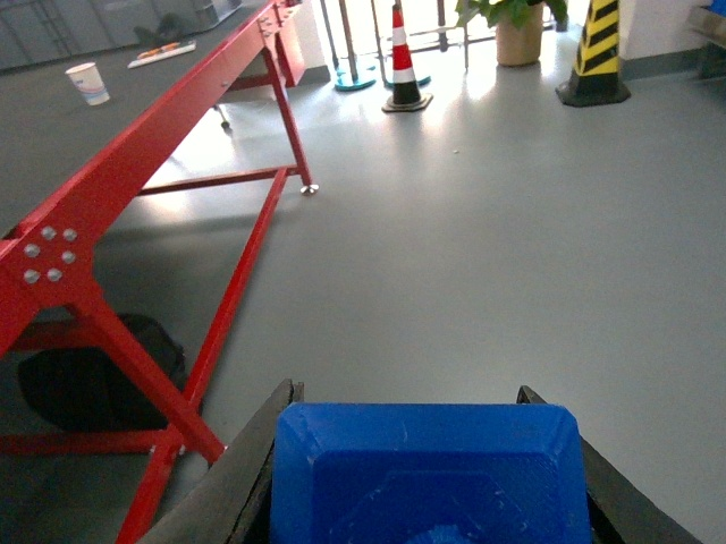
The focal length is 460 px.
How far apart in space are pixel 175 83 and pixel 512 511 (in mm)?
1334

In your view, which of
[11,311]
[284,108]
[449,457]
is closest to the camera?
[449,457]

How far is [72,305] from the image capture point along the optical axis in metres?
0.750

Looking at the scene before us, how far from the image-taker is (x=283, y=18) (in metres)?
1.976

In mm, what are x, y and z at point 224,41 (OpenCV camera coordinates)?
(-478, -776, 1452)

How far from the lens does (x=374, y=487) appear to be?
61 mm

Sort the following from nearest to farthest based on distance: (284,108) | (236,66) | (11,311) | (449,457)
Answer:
(449,457), (11,311), (236,66), (284,108)

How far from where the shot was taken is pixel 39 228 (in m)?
0.690

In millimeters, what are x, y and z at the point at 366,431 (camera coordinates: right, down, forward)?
(-1, 21, 64)

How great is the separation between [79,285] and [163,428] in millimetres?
572

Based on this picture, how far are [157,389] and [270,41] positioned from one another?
1.476 metres

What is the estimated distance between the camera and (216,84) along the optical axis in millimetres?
1323

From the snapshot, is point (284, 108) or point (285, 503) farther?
point (284, 108)

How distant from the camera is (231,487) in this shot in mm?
62

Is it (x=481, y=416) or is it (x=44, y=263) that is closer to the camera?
(x=481, y=416)

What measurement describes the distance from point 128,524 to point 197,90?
1068 millimetres

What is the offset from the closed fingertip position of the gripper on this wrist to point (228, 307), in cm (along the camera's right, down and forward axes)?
(-48.3, 5.9, 139.4)

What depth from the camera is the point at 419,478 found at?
0.200ft

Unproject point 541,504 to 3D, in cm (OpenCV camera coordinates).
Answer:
(2.3, 3.0, 6.2)

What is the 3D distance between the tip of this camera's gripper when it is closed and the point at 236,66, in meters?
1.618

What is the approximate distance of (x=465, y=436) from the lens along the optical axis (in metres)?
0.064

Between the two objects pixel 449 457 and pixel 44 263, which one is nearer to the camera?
pixel 449 457

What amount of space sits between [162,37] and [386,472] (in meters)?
1.923

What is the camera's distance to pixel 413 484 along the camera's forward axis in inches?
2.40

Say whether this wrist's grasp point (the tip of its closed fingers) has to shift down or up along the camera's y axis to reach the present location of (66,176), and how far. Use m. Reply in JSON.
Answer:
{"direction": "up", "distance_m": 0.213}

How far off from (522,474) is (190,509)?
4.4 centimetres

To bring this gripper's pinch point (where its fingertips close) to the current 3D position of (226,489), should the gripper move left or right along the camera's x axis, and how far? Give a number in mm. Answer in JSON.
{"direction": "left", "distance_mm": 28}
